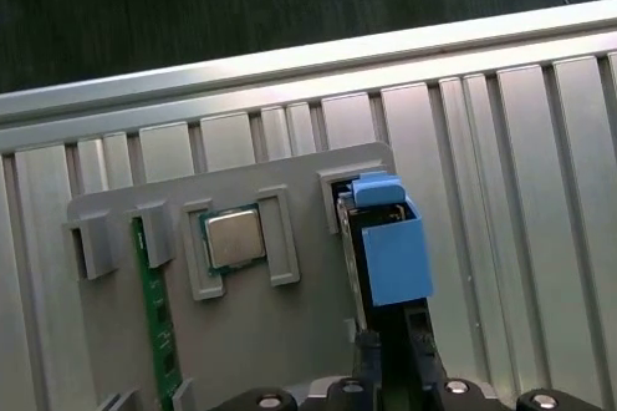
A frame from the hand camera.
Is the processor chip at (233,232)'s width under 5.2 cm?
yes
